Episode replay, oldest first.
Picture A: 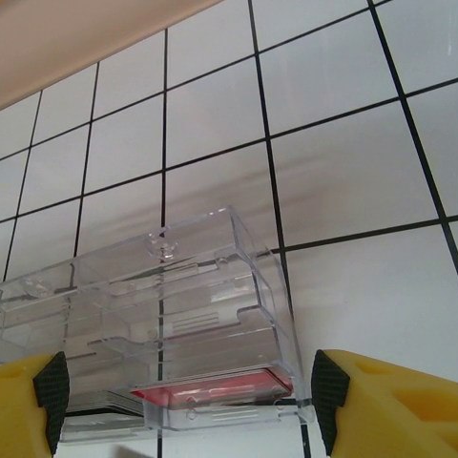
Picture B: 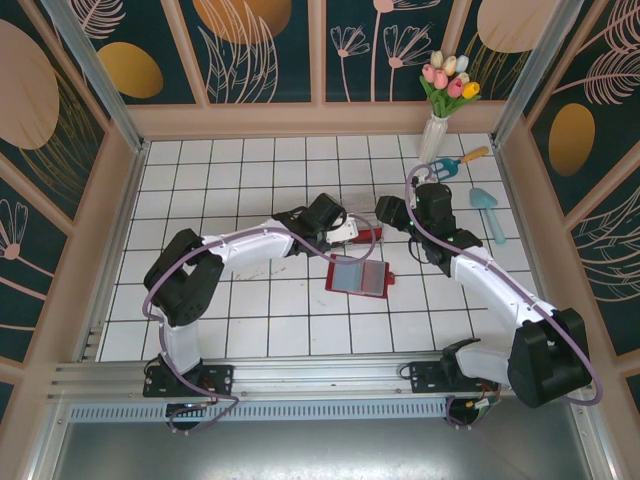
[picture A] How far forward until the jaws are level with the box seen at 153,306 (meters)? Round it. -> 0.18 m.
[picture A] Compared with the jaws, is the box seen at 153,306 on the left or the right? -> Confirmed: left.
